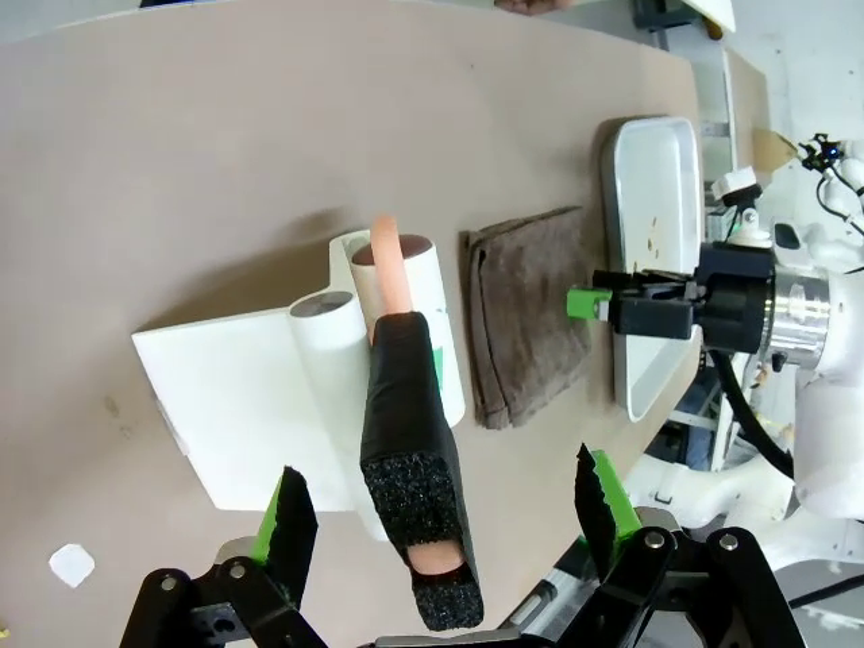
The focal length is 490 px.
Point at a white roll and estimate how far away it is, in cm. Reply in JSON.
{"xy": [328, 327], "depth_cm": 15.8}
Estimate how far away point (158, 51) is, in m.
0.165
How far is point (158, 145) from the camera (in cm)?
17.8
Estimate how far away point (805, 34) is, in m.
2.119
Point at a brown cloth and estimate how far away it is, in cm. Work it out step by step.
Position in the image: (529, 350)
Edges: (527, 219), (527, 420)
Span in pixels = 420 − 219 = 201 px
Actual span ≈ 16.7 cm
Depth = focal length × actual span / span in pixels = 490 × 16.7 / 201 = 40.7 cm
